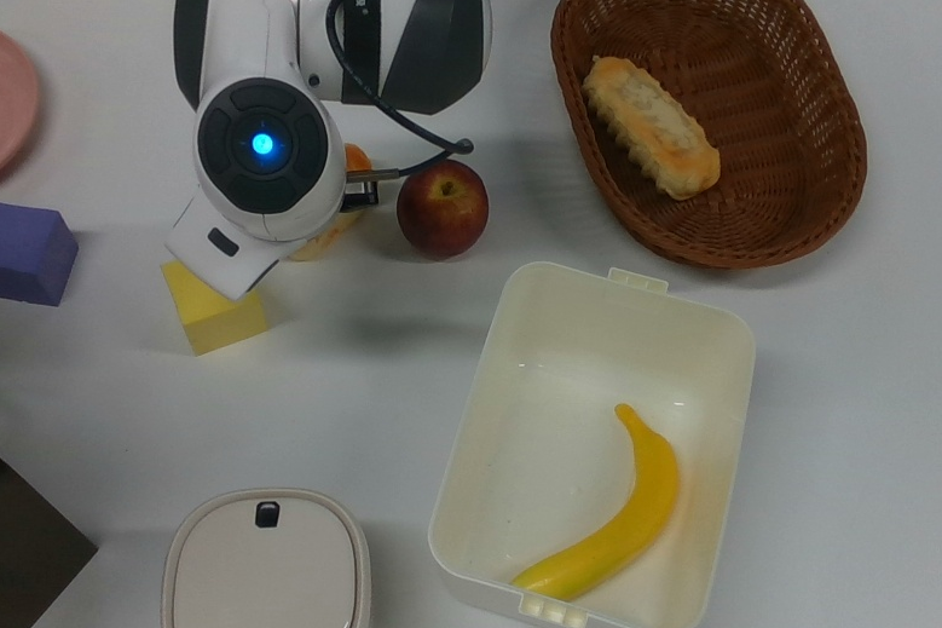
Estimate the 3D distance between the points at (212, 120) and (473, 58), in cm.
15.9
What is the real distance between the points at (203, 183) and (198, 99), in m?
0.062
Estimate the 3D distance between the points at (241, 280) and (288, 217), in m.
0.140
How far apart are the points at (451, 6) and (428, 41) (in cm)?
2.3
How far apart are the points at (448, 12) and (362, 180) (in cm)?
24.3
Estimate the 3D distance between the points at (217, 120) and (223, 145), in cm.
1.3
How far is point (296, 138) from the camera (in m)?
0.572
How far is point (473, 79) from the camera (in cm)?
64.4
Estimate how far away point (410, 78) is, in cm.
62.4
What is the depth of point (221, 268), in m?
0.718
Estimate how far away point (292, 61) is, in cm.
58.5
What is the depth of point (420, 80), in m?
0.625
